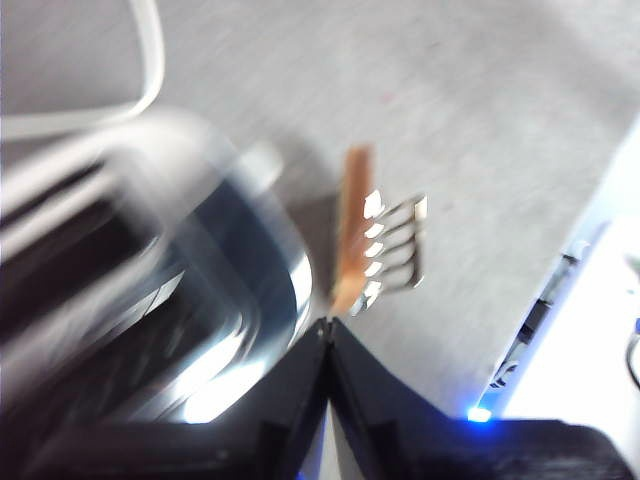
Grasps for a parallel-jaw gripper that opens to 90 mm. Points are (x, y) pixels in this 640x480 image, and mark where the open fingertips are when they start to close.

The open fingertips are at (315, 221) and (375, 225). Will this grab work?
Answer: Yes

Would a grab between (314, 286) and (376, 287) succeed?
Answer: No

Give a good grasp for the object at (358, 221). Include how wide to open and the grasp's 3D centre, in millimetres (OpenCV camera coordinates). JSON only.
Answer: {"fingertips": [[321, 231], [369, 231]], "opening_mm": 42, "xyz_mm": [15, -8, 379]}

